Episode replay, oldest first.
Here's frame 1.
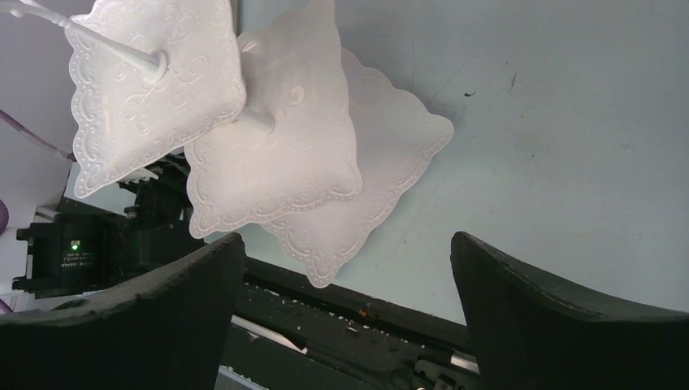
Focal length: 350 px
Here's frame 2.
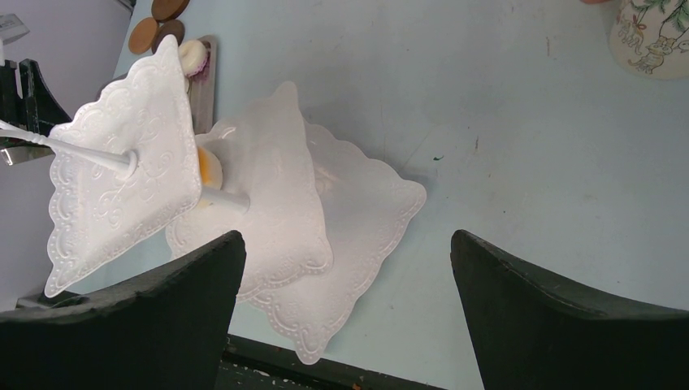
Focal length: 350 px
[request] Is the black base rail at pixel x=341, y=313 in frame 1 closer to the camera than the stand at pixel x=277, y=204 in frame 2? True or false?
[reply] false
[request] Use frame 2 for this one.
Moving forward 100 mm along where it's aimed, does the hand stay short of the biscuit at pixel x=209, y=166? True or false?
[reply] true
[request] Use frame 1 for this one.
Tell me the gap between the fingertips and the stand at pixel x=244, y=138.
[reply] roughly 240 mm
